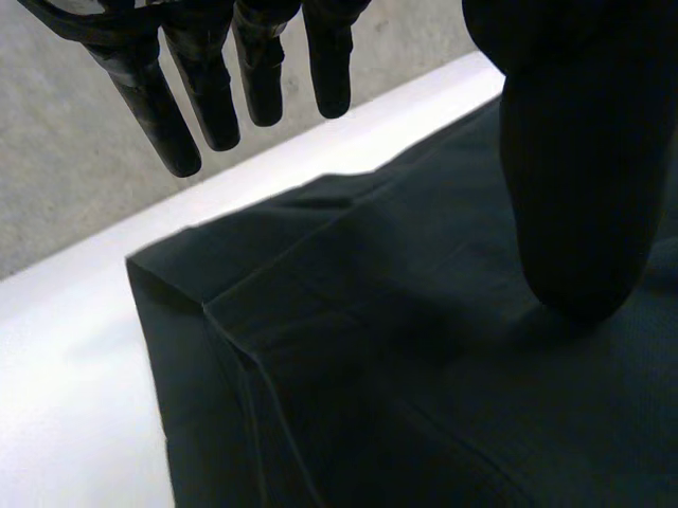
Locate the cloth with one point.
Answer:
(371,370)

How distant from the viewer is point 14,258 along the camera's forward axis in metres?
0.48

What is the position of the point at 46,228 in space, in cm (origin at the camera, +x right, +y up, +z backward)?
(-35.1, 3.5, -49.2)

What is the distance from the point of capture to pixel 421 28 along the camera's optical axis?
2.471ft

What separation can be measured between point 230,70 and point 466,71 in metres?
0.43

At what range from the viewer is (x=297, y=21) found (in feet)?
2.01

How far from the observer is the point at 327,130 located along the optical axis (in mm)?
635

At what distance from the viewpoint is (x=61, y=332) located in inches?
14.71

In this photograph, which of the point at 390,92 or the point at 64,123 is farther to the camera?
the point at 390,92

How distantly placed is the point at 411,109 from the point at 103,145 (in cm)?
43.9

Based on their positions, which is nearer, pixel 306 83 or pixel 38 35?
pixel 38 35

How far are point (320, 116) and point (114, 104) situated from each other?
296 mm

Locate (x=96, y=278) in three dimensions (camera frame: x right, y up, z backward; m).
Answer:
(-0.255, -0.022, -0.433)

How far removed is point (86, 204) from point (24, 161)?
0.08 metres

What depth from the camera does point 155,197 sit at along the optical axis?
1.823ft

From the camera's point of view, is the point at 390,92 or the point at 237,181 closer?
the point at 237,181

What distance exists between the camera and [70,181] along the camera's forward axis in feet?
1.63

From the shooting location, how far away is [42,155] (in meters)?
0.47
